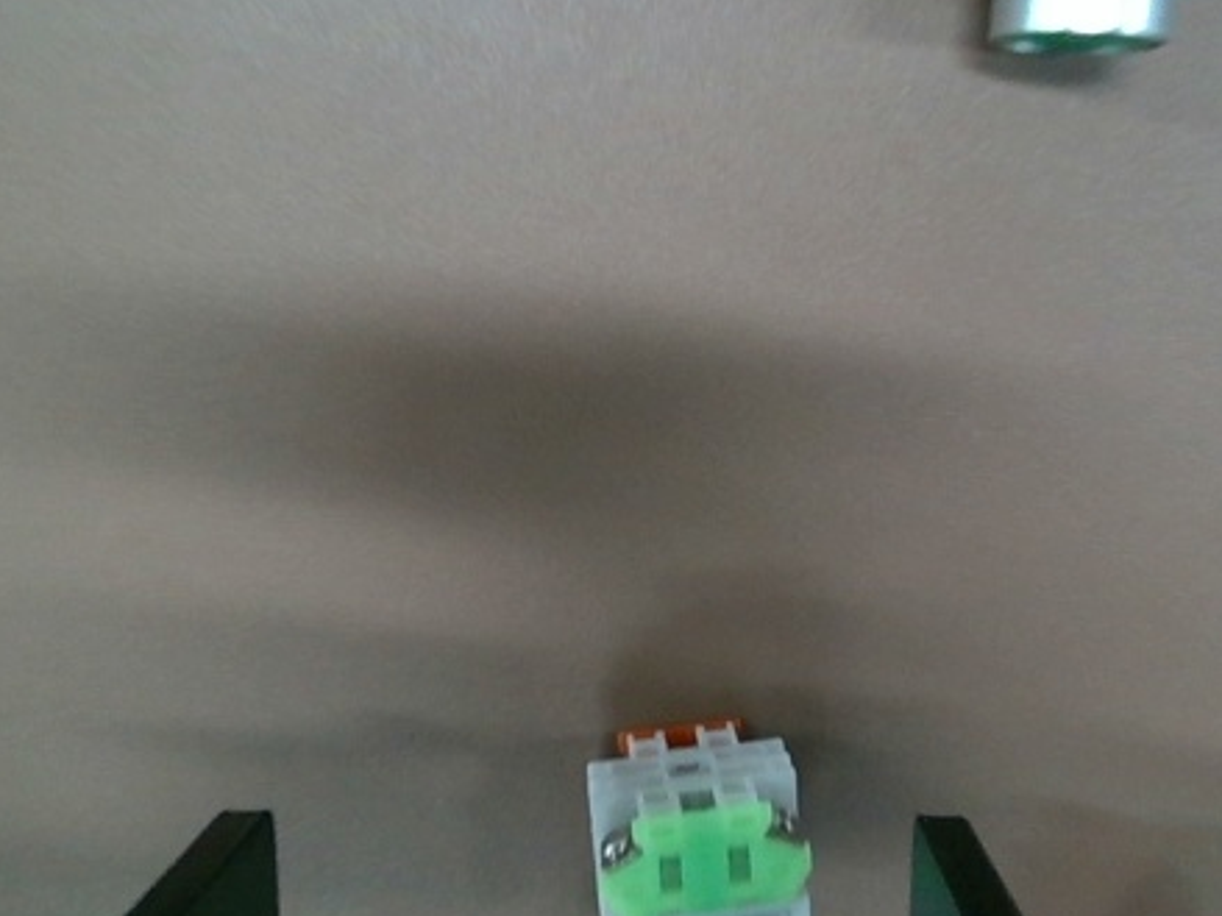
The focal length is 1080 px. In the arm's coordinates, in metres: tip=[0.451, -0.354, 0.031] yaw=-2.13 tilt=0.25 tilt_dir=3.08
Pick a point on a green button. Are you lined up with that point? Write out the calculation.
Green button: at (711, 875)
Where the gripper would land: (584, 704)
Offset right in the image ≈ 0.020 m
Offset up in the image ≈ -0.021 m
Image right, in the arm's axes = (cos(yaw), sin(yaw)) = (cos(-2.13), sin(-2.13)) = (-0.531, -0.848)
Image up, in the arm's axes = (-sin(yaw), cos(yaw)) = (0.848, -0.531)
Move = offset right × image right + offset up × image up = 0.020 × (-0.531, -0.848) + (-0.021) × (0.848, -0.531) = (-0.028, -0.006) m
Goal = tip + move = (0.451, -0.354) + (-0.028, -0.006) = (0.423, -0.360) m
Distance to move = √((-0.028)² + (-0.006)²) = 0.029 m
Lined up (within 0.02 m)? 0.029 ≥ 0.02, so no
